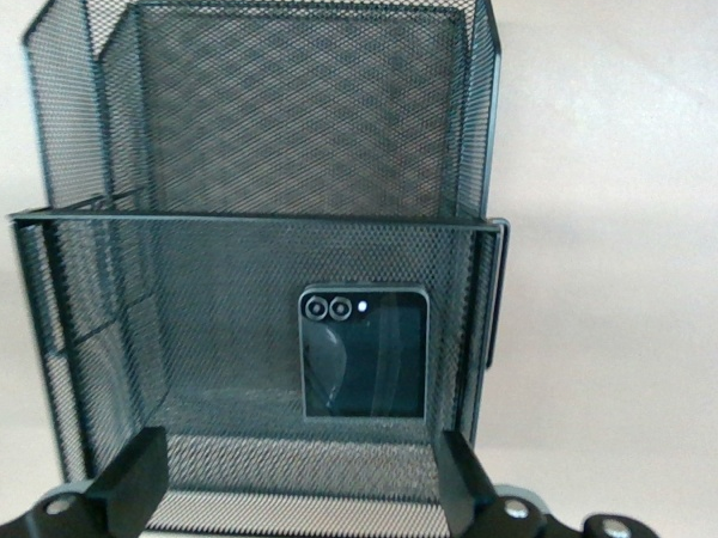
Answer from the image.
Query: Exercise: find the lateral displacement from the fingertips to the basket at pixel column 251, row 140. In mm, please.
Result: left by 55
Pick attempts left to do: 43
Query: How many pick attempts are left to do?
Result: There are 43 pick attempts left to do.
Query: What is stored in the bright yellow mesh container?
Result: The mesh container isn't bright yellow; it is dark, close to black, and it has a phone in it.
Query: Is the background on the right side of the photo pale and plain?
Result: Yes, the background on the right is a pale, plain surface.
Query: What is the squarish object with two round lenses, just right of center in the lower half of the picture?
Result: It is a dark phone, which looks like a folded flip phone.
Query: you need to point at the basket at pixel column 251, row 140 - up or down in your camera picture?
Result: up
